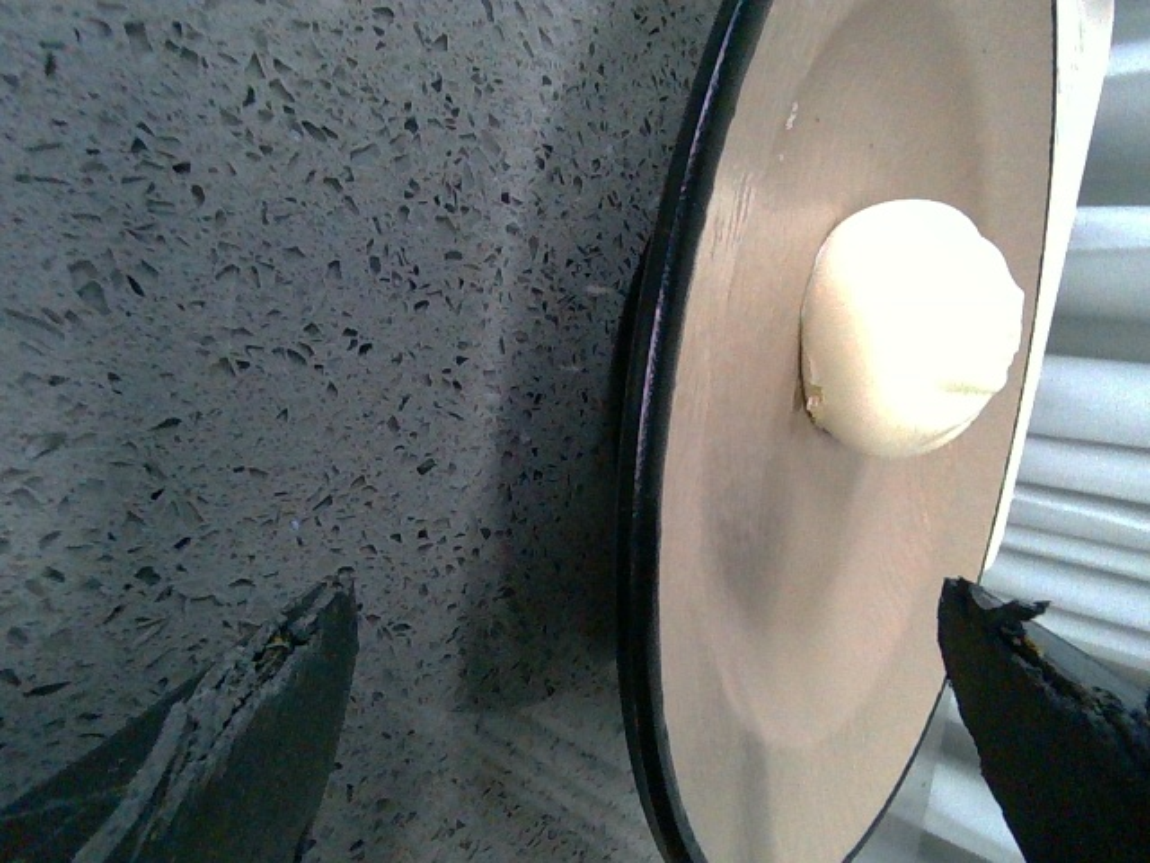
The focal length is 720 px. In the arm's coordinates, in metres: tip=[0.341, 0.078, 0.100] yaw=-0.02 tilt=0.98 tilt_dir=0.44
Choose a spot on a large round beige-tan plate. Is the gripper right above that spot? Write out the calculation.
Large round beige-tan plate: at (755, 540)
Going straight down, the gripper lands at: (453, 552)
Gap right in the picture ~ 0.068 m
Gap up in the picture ~ -0.009 m
Picture right, in the arm's axes = (cos(yaw), sin(yaw)) = (cos(-0.02), sin(-0.02)) = (1.000, -0.020)
Picture up, in the arm's axes = (-sin(yaw), cos(yaw)) = (0.020, 1.000)
Move = gap right * picture right + gap up * picture up = 0.068 * (1.000, -0.020) + (-0.009) * (0.020, 1.000) = (0.068, -0.010) m
Goal = tip + move = (0.341, 0.078) + (0.068, -0.010) = (0.409, 0.068) m
Distance to move = sqrt(0.068**2 + (-0.010)**2) = 0.069 m
Lined up (within 0.02 m)? 0.069 >= 0.02, so no
